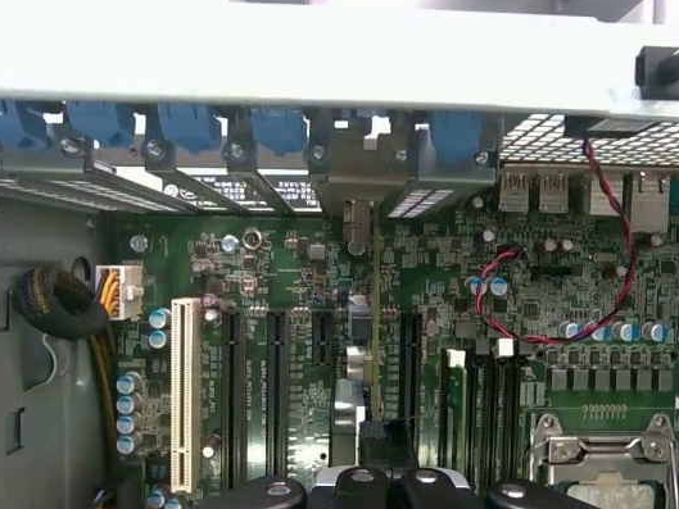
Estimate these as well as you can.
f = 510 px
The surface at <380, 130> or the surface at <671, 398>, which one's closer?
the surface at <380, 130>

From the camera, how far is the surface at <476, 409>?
0.233 m

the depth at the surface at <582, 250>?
0.234 m

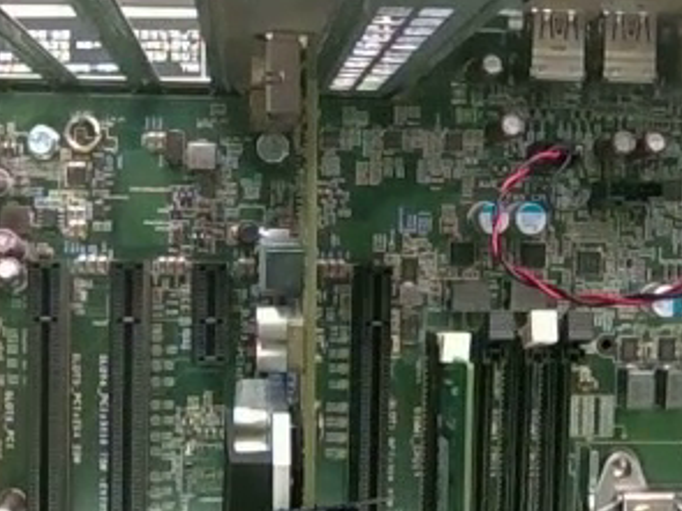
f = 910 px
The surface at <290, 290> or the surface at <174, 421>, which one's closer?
the surface at <290, 290>

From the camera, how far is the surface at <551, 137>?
0.239 m

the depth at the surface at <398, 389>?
0.237 m

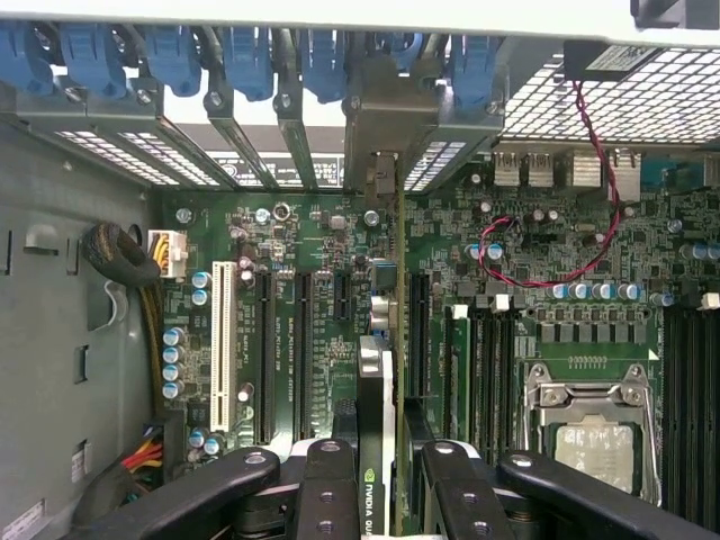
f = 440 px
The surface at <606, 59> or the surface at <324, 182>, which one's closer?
the surface at <606, 59>

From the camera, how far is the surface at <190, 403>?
0.230 m

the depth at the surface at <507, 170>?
0.226 m

